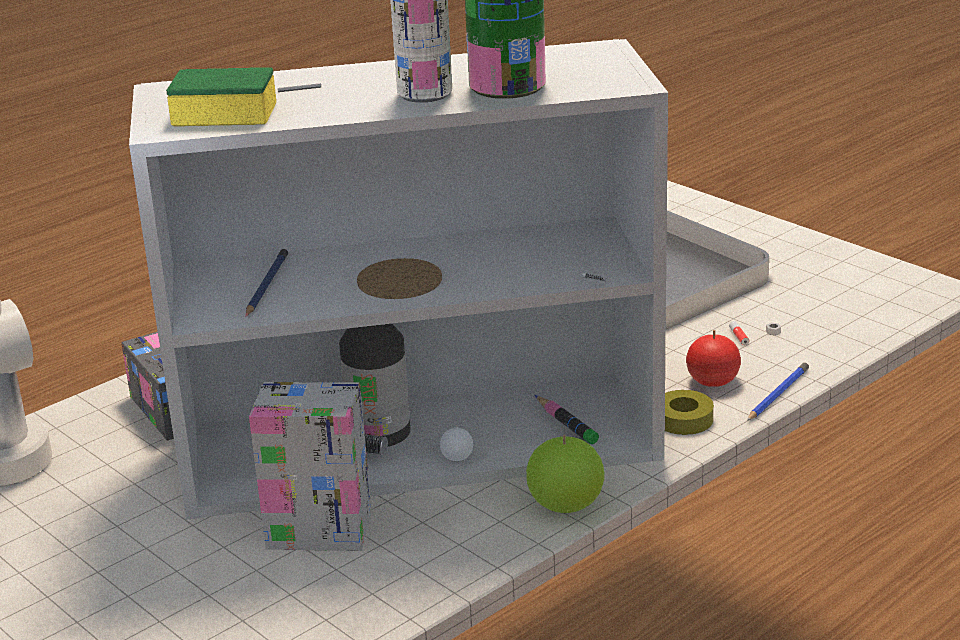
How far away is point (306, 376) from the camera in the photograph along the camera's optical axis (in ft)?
5.91

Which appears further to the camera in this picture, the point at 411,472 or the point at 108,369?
the point at 108,369

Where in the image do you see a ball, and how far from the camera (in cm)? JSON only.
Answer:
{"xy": [456, 444], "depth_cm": 169.5}

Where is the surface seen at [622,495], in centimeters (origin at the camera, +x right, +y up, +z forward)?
(14.6, -17.9, 166.9)

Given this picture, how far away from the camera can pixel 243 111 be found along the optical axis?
4.928 ft

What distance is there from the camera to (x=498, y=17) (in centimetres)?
150.3

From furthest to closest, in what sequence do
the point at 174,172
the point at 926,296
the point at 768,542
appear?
the point at 768,542
the point at 926,296
the point at 174,172

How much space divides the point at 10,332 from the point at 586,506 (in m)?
0.62

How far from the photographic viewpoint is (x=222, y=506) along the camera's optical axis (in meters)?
1.67

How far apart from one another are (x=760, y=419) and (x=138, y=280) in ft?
7.44

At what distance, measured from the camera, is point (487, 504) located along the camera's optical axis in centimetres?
166.6

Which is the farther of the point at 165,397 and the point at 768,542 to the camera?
the point at 768,542

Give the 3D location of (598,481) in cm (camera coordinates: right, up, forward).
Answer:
(11.7, -16.0, 162.0)

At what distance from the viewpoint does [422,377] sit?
1.83m

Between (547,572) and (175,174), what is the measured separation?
0.55 metres

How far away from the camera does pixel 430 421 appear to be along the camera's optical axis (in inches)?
70.49

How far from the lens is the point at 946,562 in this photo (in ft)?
8.79

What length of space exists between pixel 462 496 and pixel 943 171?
9.104 feet
